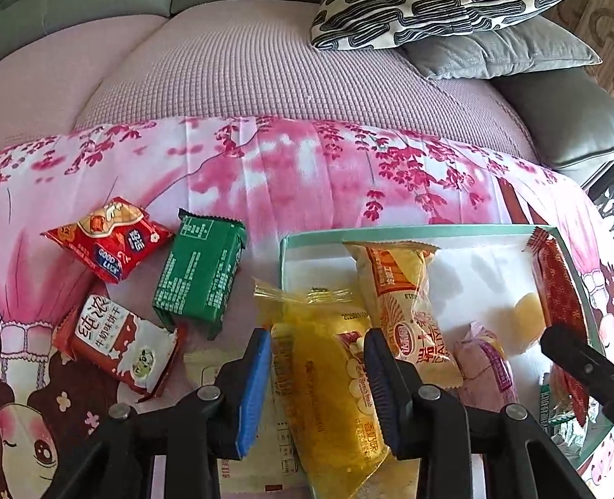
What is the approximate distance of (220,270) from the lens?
0.568ft

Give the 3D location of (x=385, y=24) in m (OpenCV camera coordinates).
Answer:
(0.108, -0.321, 0.328)

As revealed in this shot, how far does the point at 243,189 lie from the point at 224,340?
118 millimetres

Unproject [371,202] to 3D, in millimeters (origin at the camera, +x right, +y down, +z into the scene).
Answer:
(53, -39, 242)

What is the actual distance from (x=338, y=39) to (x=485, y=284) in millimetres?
367

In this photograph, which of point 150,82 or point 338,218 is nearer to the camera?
point 338,218

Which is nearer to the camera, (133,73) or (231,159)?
(231,159)

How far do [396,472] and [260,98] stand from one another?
355 mm

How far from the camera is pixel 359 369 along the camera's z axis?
127 mm

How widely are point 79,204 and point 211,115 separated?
165mm

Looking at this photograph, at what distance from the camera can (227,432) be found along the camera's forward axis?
0.217 feet

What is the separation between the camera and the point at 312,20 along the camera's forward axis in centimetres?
42.7

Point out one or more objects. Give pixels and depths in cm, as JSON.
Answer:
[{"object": "yellow pkt", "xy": [331, 394], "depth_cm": 12.5}]

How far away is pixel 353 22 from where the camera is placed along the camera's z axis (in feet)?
1.099

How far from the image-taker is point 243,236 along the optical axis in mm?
198

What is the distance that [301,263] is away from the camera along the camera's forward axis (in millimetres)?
203

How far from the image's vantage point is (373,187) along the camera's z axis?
0.251 metres
